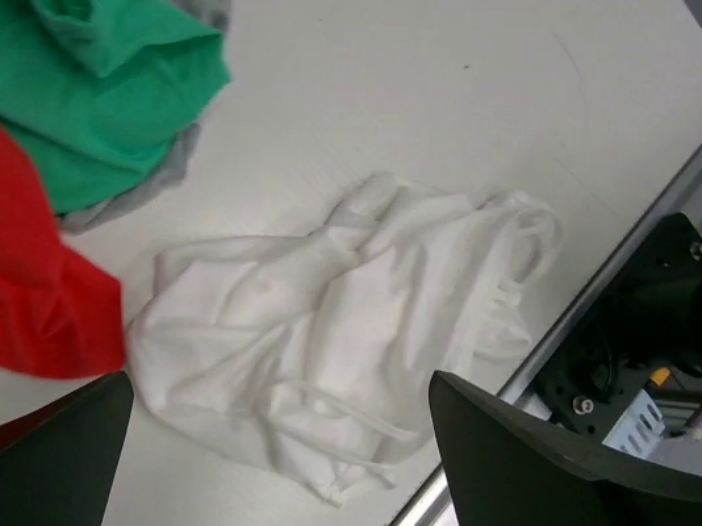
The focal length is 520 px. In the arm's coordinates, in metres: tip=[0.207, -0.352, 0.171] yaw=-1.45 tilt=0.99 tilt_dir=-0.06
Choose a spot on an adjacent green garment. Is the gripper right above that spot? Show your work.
Adjacent green garment: at (92, 82)
Going straight down, the gripper lands at: (211, 373)
Error right in the image ≈ -0.065 m
Error up in the image ≈ 0.140 m
Image right, in the arm's axes = (cos(yaw), sin(yaw)) = (cos(-1.45), sin(-1.45)) = (0.121, -0.993)
Image up, in the arm's axes = (-sin(yaw), cos(yaw)) = (0.993, 0.121)
Move = error right × image right + error up × image up = -0.065 × (0.121, -0.993) + 0.140 × (0.993, 0.121) = (0.131, 0.081) m
Target = tip + move = (0.207, -0.352) + (0.131, 0.081) = (0.338, -0.271) m
Distance to move = √(0.131² + 0.081²) = 0.154 m
Lined up (within 0.02 m)? 0.154 ≥ 0.02, so no
